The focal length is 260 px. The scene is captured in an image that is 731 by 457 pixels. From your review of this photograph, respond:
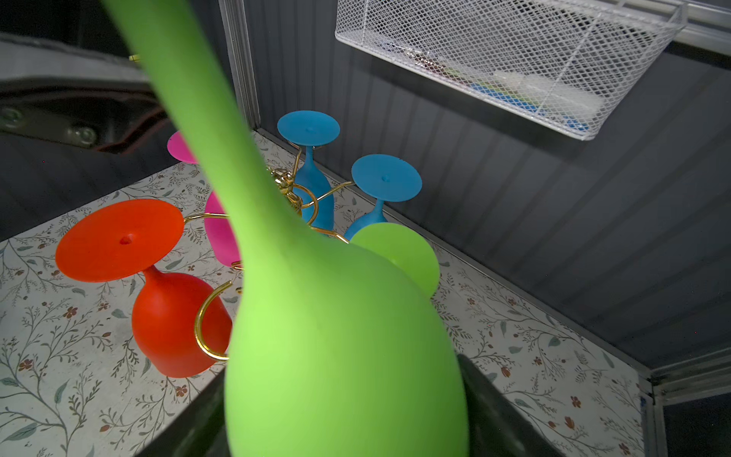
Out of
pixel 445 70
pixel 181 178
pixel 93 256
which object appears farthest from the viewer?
pixel 181 178

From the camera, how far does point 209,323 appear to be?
10.38 inches

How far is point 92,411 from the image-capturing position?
35.7 cm

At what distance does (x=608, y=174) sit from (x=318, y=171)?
45.2 cm

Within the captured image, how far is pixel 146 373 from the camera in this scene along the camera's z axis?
392 mm

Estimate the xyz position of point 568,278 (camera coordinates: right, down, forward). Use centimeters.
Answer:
(44.0, 10.4, 52.3)

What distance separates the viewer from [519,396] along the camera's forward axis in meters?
0.436

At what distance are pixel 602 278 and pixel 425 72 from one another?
49.1 cm

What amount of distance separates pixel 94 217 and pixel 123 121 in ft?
0.459

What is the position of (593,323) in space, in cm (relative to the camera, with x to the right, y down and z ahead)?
(50.8, 19.7, 54.1)

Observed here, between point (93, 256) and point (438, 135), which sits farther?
point (438, 135)

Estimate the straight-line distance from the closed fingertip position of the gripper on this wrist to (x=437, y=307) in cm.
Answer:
47.3

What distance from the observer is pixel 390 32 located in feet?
1.282

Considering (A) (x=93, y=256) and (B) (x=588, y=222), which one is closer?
(A) (x=93, y=256)

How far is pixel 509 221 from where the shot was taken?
0.535 metres

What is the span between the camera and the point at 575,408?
43.4 centimetres

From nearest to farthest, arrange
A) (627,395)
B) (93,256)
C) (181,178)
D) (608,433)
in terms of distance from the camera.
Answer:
1. (93,256)
2. (608,433)
3. (627,395)
4. (181,178)

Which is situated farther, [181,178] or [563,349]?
[181,178]

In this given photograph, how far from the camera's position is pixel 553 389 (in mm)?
449

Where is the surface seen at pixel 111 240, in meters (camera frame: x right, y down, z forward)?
(-0.177, 0.011, 0.187)

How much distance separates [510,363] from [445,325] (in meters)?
0.125

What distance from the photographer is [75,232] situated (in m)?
0.183

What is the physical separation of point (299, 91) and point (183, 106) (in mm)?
751

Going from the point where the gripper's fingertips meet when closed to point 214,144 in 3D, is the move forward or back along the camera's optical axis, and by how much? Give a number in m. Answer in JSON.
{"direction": "back", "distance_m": 0.055}

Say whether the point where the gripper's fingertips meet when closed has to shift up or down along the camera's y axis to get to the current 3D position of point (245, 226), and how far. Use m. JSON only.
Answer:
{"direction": "up", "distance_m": 0.050}

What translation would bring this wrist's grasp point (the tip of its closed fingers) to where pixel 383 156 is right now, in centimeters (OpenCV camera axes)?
(3.4, -12.4, 20.3)

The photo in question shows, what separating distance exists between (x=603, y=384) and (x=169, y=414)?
72.6cm
